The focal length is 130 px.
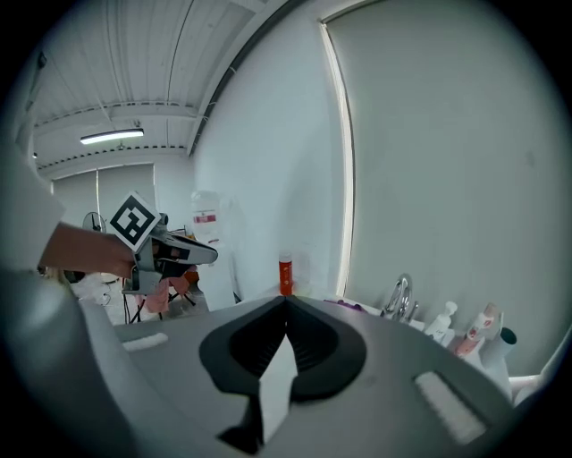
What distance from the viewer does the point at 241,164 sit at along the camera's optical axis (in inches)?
38.24

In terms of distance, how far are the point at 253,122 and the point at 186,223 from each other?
377.9cm

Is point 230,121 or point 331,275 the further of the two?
point 230,121

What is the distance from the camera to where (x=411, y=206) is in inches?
16.07

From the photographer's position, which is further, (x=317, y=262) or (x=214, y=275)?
(x=214, y=275)

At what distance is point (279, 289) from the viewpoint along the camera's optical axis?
2.185 feet

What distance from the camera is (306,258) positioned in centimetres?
62.5

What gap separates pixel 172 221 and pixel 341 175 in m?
4.336

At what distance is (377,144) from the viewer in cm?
45.6

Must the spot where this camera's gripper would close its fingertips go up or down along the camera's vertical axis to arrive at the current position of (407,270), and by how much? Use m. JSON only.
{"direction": "down", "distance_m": 0.120}

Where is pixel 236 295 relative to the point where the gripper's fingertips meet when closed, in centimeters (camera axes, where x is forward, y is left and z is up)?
(140.3, 60.6, -76.8)

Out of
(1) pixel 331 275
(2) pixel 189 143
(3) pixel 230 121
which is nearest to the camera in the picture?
(1) pixel 331 275

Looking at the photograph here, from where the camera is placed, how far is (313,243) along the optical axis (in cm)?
58.4

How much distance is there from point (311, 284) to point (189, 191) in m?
4.252

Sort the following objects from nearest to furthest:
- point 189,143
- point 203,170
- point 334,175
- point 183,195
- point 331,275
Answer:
point 334,175 → point 331,275 → point 203,170 → point 189,143 → point 183,195

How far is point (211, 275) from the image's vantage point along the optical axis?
1127mm

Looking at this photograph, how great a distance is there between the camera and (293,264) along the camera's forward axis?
2.290 ft

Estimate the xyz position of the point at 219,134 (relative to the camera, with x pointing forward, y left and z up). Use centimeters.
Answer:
(132.7, 80.0, 112.8)

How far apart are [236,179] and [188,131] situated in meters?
2.855

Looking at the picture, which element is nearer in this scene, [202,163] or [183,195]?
[202,163]

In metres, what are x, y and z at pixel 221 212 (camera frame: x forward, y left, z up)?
(1.219, 0.625, 0.158)

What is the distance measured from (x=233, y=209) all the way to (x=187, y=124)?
2.668 meters

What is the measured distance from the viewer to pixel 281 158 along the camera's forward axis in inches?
25.51

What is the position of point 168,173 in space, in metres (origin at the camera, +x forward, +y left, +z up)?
(2.940, 3.323, 1.550)

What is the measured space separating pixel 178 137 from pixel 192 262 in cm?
405.8

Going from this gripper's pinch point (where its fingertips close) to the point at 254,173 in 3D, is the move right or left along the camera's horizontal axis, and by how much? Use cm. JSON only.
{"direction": "left", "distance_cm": 20.6}

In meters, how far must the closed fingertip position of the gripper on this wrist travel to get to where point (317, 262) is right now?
0.504
